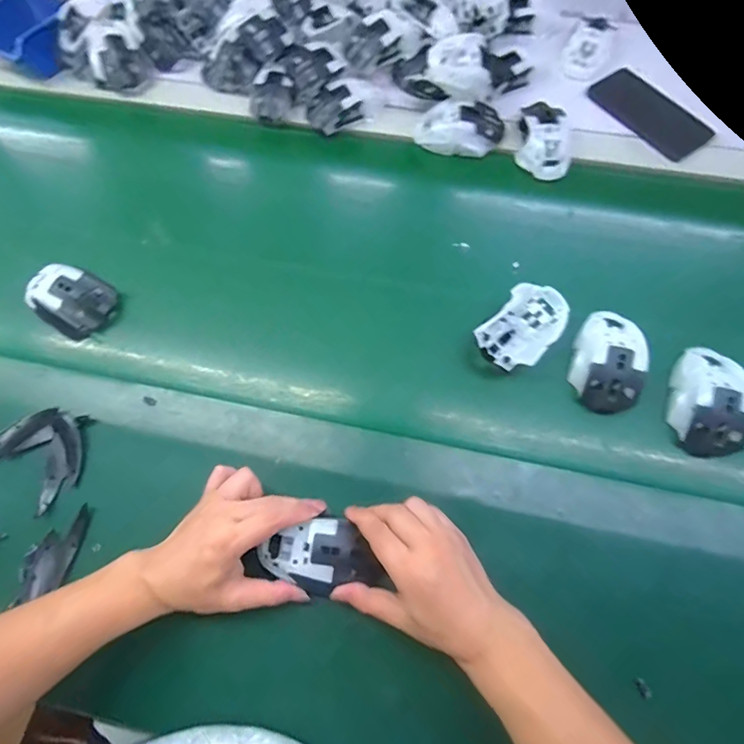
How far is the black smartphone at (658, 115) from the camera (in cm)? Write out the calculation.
Edges: (599, 80), (697, 150)
Real size across the view ≈ 16.1 cm
Apparent size = √((697 − 599)² + (150 − 80)²) = 120 px
Focal length ≈ 440 px
Distance from the camera = focal length × real size ÷ apparent size = 440 × 16.1 ÷ 120 = 59.0 cm
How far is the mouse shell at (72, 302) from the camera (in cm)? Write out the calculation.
Edges: (35, 275), (108, 325)
Real size across the view ≈ 10.3 cm
Apparent size = √((108 − 35)² + (325 − 275)²) = 88 px
Distance from the camera = focal length × real size ÷ apparent size = 440 × 10.3 ÷ 88 = 51.5 cm
